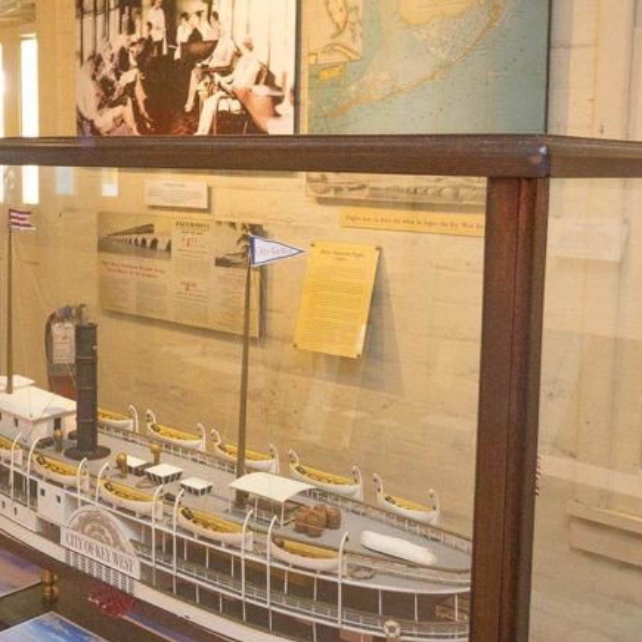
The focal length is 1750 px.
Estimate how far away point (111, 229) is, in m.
2.360
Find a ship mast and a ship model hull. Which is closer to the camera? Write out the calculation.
Ship mast: at (9, 310), depth ≈ 258.2 cm
Ship model hull: at (214, 568), depth ≈ 229.5 cm
Comparison: 229.5 < 258.2
Closer to the camera: ship model hull
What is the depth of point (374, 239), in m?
2.009
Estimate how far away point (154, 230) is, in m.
2.301
